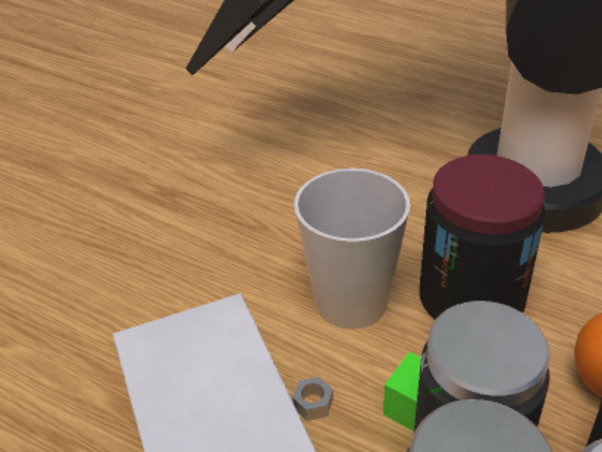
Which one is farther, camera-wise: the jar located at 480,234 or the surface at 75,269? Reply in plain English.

Out of the jar located at 480,234 and the surface at 75,269, the one further from the camera is the surface at 75,269.

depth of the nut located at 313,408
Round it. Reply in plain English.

The nut located at 313,408 sits 52 cm from the camera.

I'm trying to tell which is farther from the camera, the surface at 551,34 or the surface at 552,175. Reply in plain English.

Of the pair the surface at 551,34 and the surface at 552,175, the one farther out is the surface at 552,175.

